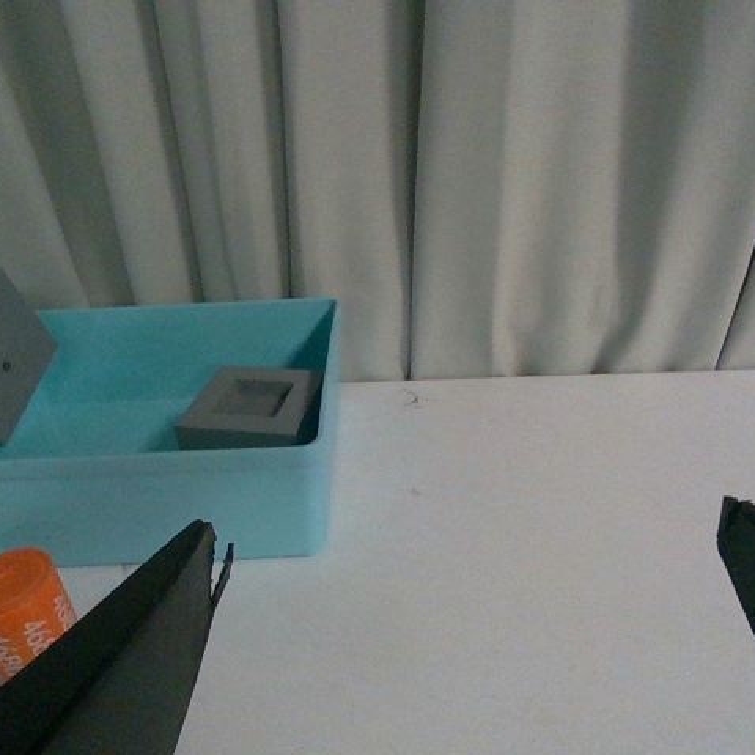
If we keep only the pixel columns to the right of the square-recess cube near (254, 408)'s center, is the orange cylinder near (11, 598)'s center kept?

No

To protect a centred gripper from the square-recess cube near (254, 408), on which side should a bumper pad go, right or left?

Left

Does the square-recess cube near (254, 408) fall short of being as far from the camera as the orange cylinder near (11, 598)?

No

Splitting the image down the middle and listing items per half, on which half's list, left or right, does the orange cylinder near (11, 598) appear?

Left

